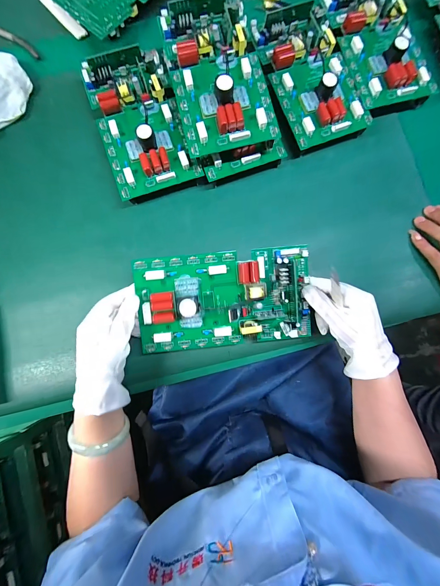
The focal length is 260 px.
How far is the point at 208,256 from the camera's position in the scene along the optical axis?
1.110ft

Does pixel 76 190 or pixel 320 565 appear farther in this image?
pixel 76 190

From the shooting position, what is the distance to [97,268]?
398 mm

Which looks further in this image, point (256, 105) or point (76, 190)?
point (76, 190)

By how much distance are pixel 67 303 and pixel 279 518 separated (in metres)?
0.374

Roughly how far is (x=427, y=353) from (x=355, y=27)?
116.1cm

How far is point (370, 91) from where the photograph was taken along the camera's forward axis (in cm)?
39.4

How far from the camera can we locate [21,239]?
39.8cm

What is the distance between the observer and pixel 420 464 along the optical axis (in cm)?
31.8

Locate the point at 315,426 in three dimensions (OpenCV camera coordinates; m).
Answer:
(0.163, 0.229, 0.443)

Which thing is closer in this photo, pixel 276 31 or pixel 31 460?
pixel 276 31

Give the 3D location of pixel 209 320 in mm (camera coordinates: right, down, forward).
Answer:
(-14, 37, 346)

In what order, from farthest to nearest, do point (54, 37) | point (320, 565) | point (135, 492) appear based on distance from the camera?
point (54, 37) → point (135, 492) → point (320, 565)

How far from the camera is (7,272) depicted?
0.389 metres

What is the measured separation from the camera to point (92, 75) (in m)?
0.384

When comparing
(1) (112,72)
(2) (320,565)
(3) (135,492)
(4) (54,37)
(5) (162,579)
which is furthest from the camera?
(4) (54,37)

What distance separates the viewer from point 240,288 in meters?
0.344

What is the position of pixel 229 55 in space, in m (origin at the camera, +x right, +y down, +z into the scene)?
(0.013, -0.320, 0.347)

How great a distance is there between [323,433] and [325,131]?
0.490 metres

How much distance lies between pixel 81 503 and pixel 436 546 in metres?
0.360

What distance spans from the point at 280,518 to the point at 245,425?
20.0cm

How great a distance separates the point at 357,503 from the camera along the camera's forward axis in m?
0.256

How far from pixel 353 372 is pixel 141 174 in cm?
40.1
